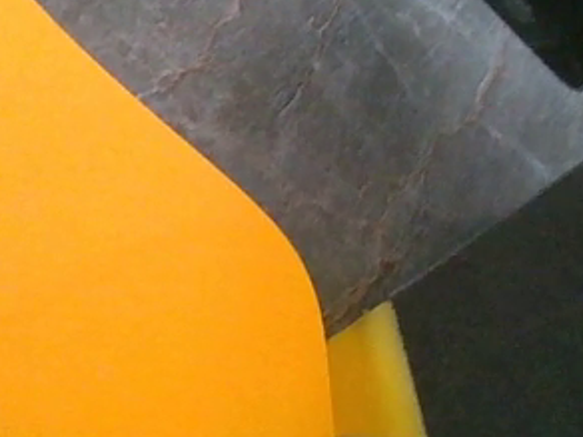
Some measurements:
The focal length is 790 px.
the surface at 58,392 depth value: 11.8 cm
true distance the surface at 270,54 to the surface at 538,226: 7.0 cm
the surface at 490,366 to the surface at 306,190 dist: 6.0 cm
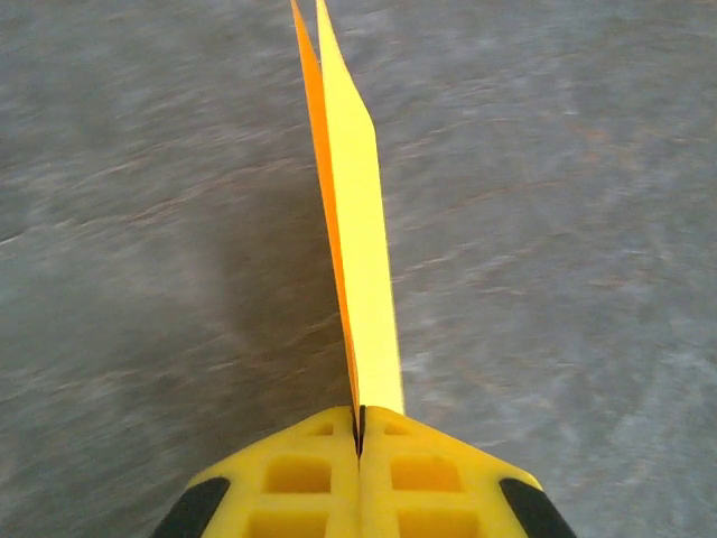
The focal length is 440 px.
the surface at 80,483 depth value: 12.5 cm
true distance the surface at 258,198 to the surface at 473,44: 14.8 cm
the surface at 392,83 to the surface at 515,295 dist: 11.4 cm
